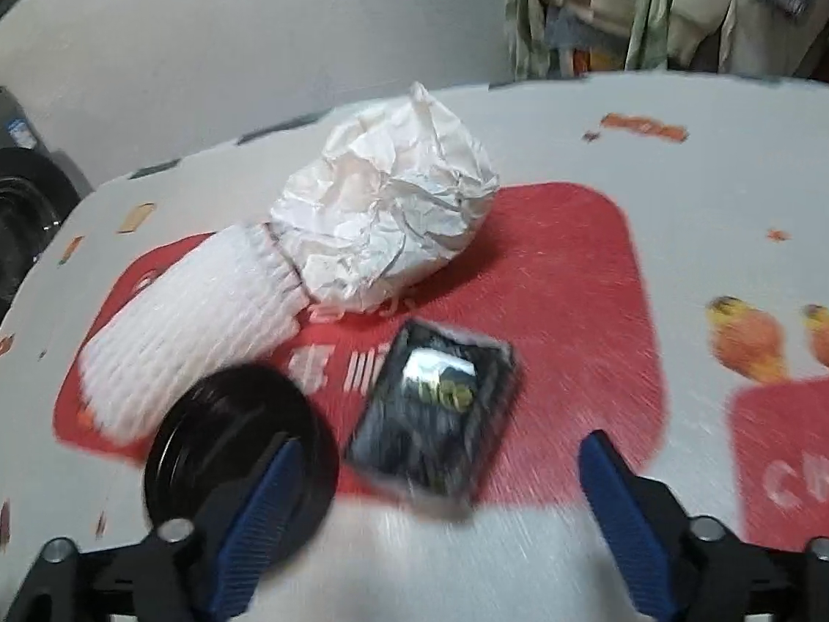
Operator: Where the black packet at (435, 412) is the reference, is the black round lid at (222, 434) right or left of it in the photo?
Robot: Left.
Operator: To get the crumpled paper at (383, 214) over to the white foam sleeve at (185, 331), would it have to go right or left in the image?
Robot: Left.
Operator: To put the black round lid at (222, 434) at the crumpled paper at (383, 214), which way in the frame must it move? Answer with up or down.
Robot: Up.
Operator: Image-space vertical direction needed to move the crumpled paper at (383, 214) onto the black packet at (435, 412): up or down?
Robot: Down.
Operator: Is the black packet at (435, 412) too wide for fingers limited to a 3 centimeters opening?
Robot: Yes.
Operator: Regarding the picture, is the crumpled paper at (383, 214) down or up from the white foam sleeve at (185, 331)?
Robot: Up.
